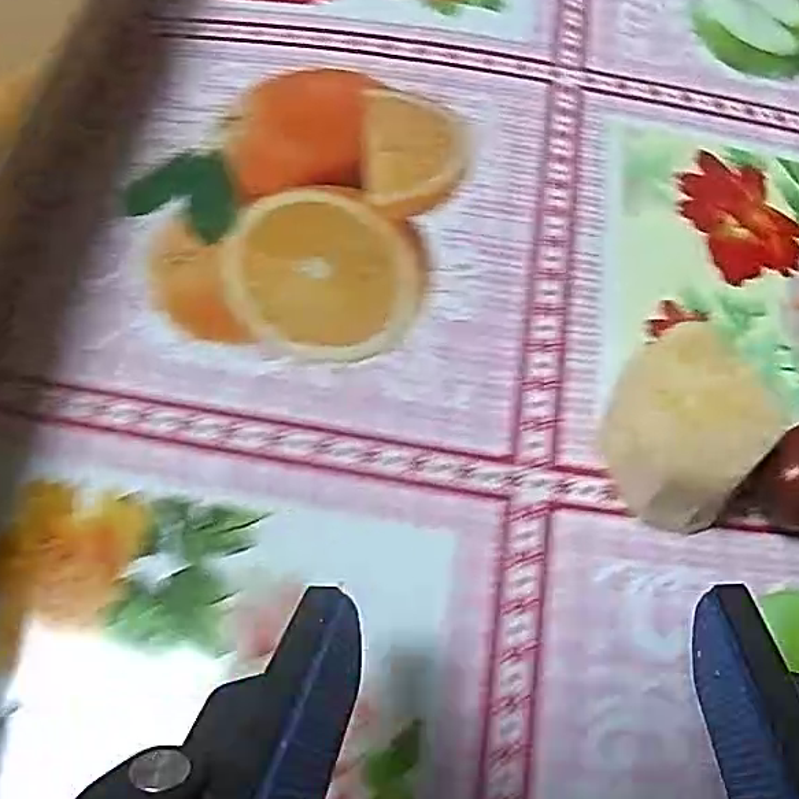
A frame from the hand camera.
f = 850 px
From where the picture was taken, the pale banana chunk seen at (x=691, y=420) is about 0.15 metres away.
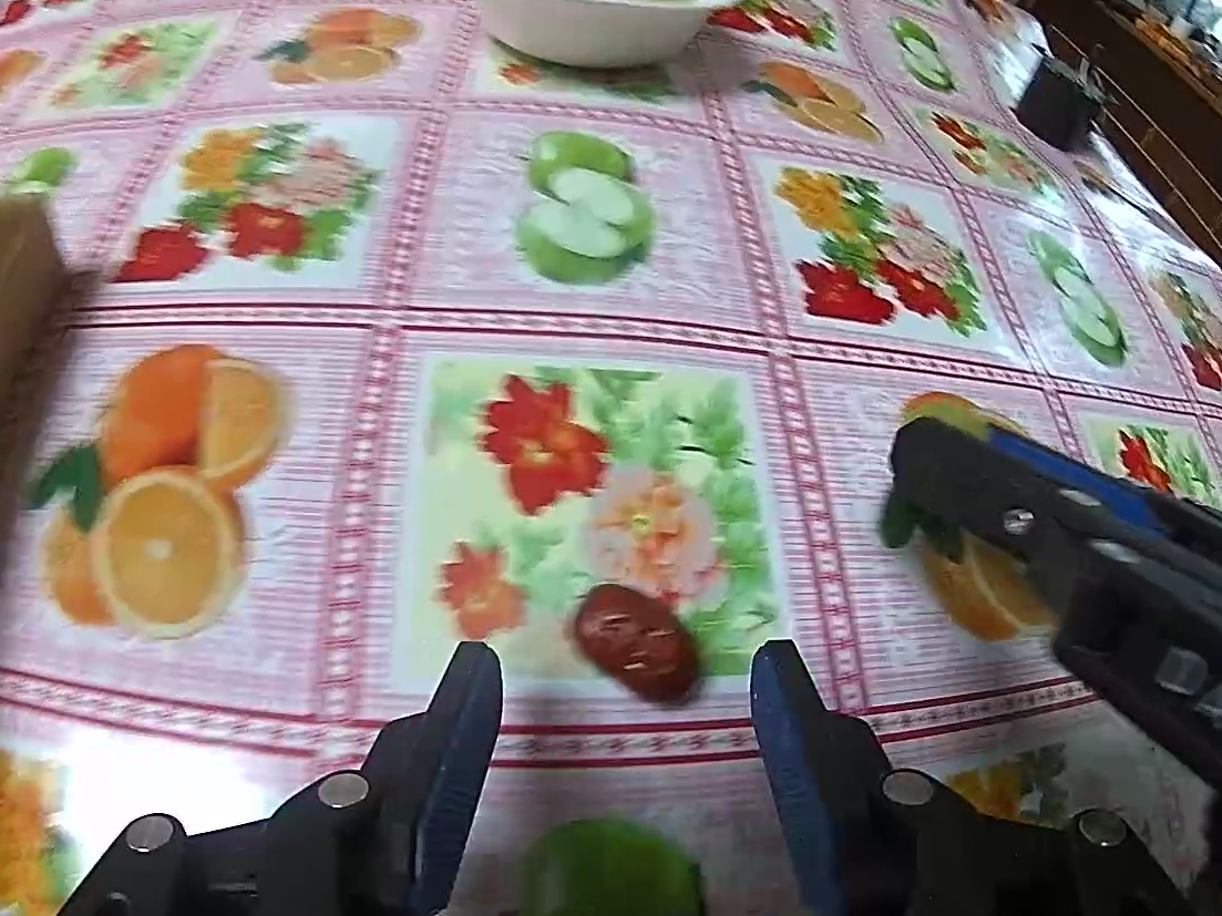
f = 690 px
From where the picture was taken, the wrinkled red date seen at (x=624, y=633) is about 0.14 metres away.
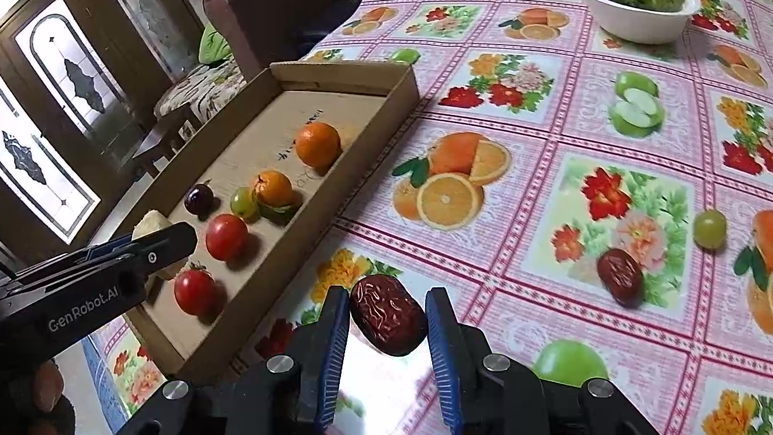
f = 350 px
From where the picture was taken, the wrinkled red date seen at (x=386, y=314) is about 0.12 metres away.
